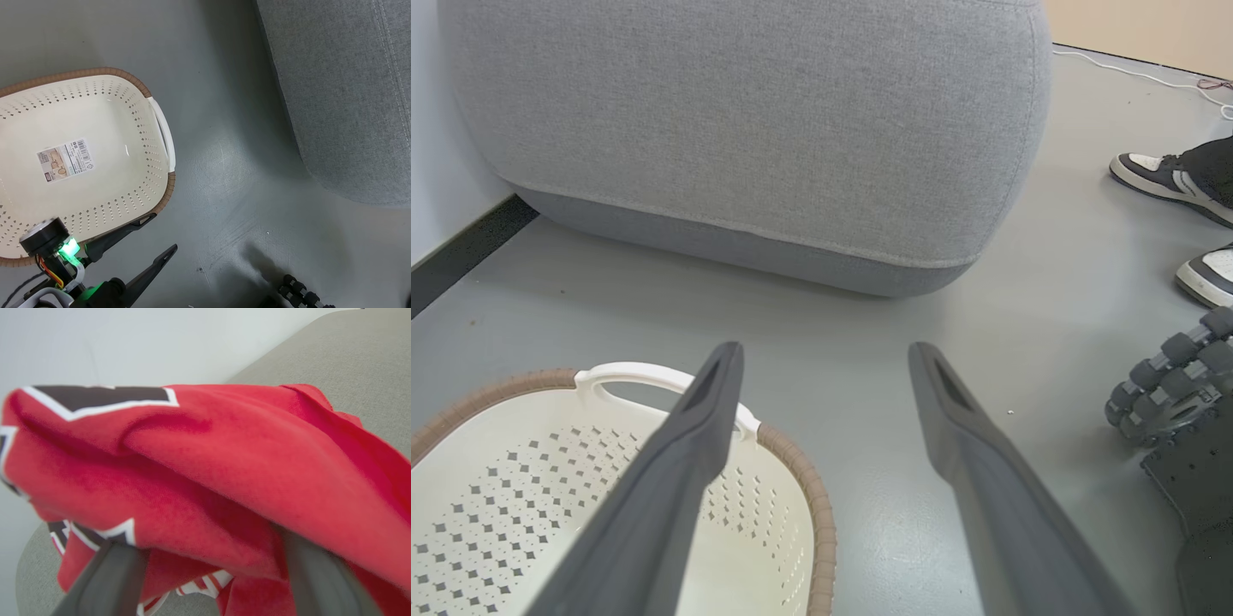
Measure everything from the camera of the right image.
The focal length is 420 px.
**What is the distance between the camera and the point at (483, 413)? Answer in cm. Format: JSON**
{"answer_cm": 22.6}

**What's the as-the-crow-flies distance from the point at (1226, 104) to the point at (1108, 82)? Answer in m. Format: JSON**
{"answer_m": 0.421}

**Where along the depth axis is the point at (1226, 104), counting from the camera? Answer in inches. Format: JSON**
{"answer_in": 53.4}

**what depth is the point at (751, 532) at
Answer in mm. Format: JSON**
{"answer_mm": 258}

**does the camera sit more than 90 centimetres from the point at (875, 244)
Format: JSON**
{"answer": false}

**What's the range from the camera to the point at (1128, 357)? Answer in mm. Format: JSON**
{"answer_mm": 463}

